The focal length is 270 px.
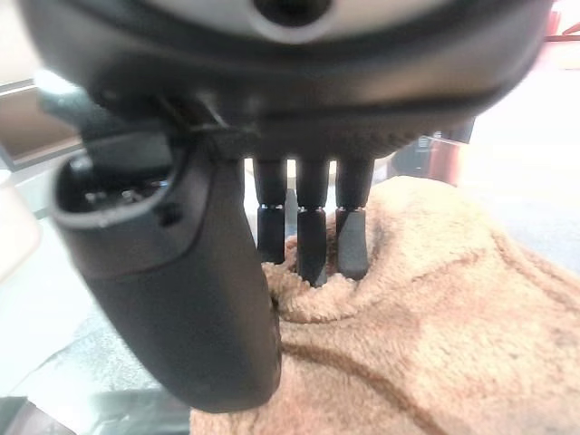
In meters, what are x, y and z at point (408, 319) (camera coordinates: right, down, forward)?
(0.036, 0.028, 0.083)

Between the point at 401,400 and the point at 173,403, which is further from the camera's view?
the point at 173,403

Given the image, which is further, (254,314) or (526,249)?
(526,249)

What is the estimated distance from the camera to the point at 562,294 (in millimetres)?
93

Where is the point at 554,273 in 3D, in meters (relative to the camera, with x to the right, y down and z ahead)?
(0.095, 0.017, 0.099)

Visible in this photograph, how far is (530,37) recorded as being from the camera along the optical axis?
44 millimetres

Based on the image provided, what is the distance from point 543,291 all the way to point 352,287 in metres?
0.07

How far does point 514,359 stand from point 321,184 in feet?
0.28

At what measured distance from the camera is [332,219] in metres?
0.12

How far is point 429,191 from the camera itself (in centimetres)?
12.1

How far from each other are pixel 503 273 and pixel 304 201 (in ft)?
0.26

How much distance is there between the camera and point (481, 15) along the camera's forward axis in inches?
1.55

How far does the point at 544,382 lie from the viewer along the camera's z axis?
7.8 cm

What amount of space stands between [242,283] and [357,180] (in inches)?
2.66

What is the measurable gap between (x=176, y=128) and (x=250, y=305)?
41mm

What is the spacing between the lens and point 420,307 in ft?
0.28

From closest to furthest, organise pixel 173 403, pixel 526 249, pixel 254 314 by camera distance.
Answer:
1. pixel 254 314
2. pixel 526 249
3. pixel 173 403

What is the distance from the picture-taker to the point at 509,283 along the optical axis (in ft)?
0.31

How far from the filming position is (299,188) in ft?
0.40

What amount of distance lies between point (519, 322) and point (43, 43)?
5.28 inches

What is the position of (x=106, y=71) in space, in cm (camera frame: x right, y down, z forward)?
(-2.9, -2.4, 4.2)

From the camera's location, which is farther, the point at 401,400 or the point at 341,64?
the point at 401,400

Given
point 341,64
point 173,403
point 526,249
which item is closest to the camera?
point 341,64
